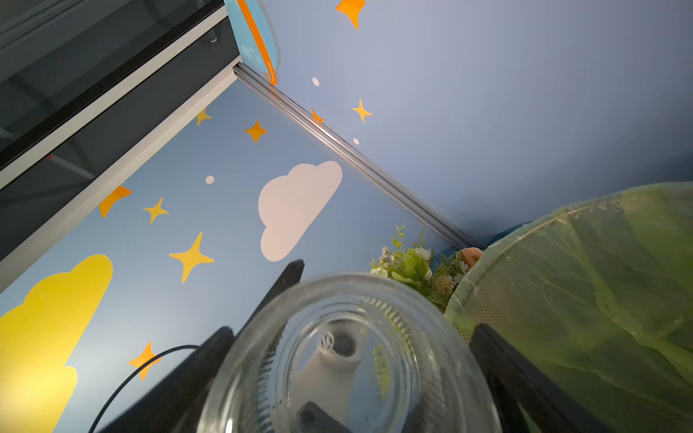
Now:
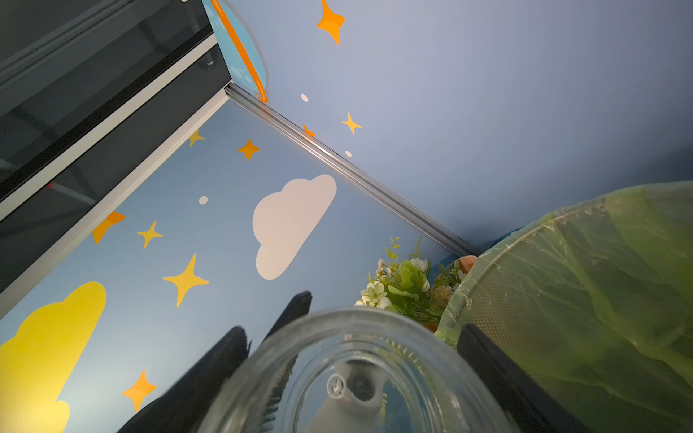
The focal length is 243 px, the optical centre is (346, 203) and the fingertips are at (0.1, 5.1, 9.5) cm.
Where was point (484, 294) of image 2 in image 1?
[491, 282]
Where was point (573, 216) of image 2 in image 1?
[587, 211]
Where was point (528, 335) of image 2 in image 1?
[531, 322]
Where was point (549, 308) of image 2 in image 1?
[553, 298]
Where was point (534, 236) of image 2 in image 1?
[545, 229]
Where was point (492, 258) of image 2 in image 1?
[501, 249]
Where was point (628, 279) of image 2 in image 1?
[632, 273]
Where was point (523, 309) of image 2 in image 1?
[528, 298]
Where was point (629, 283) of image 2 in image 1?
[632, 277]
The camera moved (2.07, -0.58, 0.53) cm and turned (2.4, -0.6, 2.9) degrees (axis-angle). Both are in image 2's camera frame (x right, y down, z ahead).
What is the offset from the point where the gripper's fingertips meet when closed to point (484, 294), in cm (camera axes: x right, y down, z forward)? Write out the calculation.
Same point in image 1: (491, 282)
Lens distortion: small
With the camera's turn undone = (491, 282) rotated by (-2.4, 0.6, -2.9) degrees = (501, 286)
Parallax in x = 501 - 484 = 17 px
Pixels from centre = 501 - 346 = 155 px
Depth = (focal length * move right - pixels from centre * move ahead) / parallax = (243 * 2.07 - 155 * 0.53) / 17 = (503.01 - 82.15) / 17 = 420.86 / 17 = 24.8 cm
Right of the camera: about 14.1 cm
Down from the camera: about 8.7 cm
Offset = (right, down, depth) - fingertips = (14.1, 8.7, 24.8) - (0.1, 5.1, 9.5) = (14.0, 3.6, 15.3) cm
Between the fingers? no
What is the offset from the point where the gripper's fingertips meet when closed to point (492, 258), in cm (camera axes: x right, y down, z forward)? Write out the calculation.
Same point in image 1: (501, 249)
Lens distortion: small
With the camera's turn undone = (501, 249) rotated by (-2.4, 0.6, -2.9) degrees = (508, 252)
Parallax in x = 508 - 492 = 16 px
Pixels from centre = 508 - 346 = 162 px
Depth = (focal length * move right - pixels from centre * move ahead) / parallax = (243 * 2.07 - 162 * 0.53) / 16 = (503.01 - 85.86) / 16 = 417.15 / 16 = 26.1 cm
Right of the camera: about 15.6 cm
Down from the camera: about 5.6 cm
Offset = (right, down, depth) - fingertips = (15.6, 5.6, 26.1) - (0.1, 5.1, 9.5) = (15.5, 0.5, 16.6) cm
Between the fingers? no
